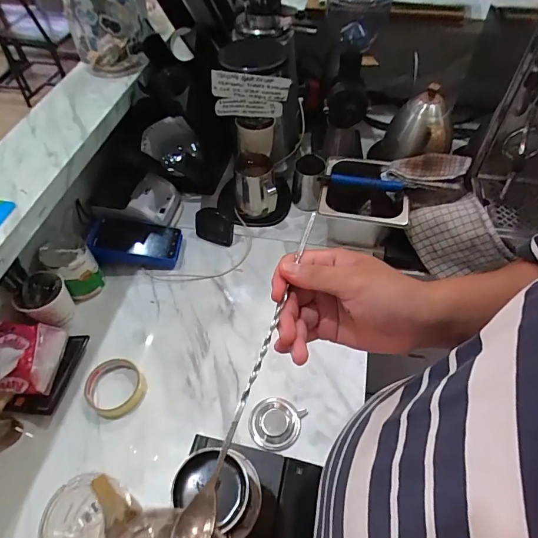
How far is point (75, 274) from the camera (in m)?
0.658
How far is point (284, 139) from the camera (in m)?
0.679
